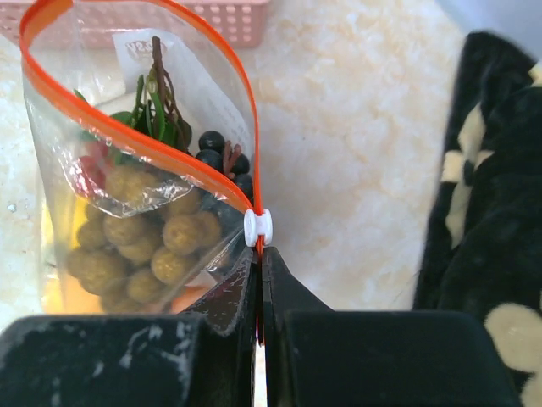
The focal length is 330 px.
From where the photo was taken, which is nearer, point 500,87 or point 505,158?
point 505,158

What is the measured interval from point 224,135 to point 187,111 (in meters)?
0.033

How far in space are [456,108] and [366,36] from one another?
5.32 inches

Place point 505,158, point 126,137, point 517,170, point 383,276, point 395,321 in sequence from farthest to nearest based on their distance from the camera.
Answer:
point 383,276 → point 505,158 → point 517,170 → point 126,137 → point 395,321

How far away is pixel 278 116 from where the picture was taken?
37.2 centimetres

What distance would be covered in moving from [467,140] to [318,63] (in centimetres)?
19.0

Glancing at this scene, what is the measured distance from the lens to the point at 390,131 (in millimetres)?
379

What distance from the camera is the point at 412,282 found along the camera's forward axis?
357 millimetres

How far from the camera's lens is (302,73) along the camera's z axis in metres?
0.382

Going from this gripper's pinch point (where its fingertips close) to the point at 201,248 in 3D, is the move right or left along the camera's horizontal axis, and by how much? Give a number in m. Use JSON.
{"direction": "left", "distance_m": 0.033}

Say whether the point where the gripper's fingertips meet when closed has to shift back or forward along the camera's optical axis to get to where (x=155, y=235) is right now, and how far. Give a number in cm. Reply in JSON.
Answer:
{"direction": "forward", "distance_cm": 2.9}

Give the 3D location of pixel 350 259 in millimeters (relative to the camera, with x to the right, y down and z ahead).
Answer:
(85, 57, 356)

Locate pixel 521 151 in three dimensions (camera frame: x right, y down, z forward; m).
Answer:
(0.223, -0.049, 0.292)

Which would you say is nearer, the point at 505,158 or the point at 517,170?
the point at 517,170

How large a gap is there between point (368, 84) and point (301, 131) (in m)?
0.099

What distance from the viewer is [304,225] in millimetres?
358

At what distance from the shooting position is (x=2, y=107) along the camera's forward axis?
353 millimetres

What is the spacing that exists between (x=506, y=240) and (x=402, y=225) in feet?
0.367

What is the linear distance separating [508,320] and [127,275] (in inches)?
10.11

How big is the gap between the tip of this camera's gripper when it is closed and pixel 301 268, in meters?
0.210

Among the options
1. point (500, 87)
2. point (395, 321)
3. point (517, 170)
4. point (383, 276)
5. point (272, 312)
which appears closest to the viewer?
point (395, 321)

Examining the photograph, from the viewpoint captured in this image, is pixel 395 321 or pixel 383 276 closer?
pixel 395 321

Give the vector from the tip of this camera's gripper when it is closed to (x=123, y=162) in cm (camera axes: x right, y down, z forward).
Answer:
(-6.6, -4.1, 0.6)

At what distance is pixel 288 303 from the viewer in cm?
8.3

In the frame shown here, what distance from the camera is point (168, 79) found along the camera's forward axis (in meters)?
0.214

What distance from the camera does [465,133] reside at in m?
0.370

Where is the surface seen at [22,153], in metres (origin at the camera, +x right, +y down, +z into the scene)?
(-0.264, -0.056, 0.348)
